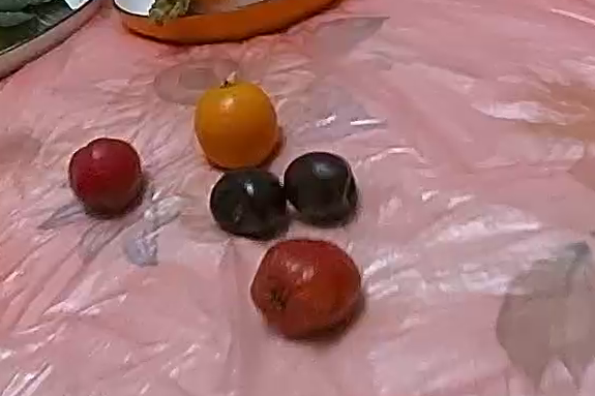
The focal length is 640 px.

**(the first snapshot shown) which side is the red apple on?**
left

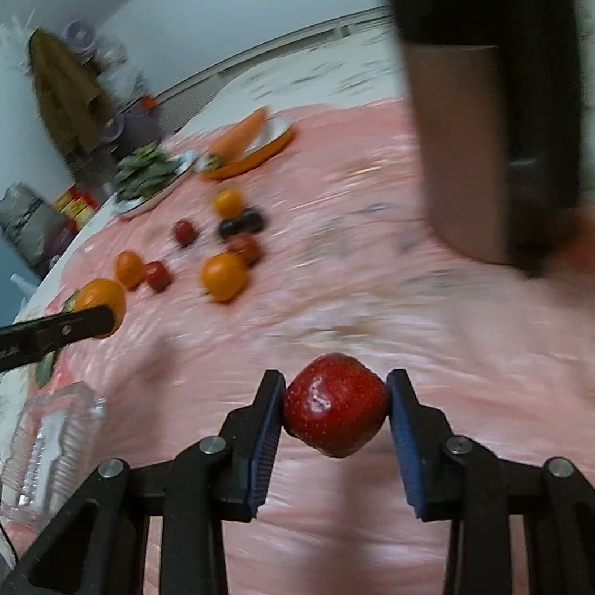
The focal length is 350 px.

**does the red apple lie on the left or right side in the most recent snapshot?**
left

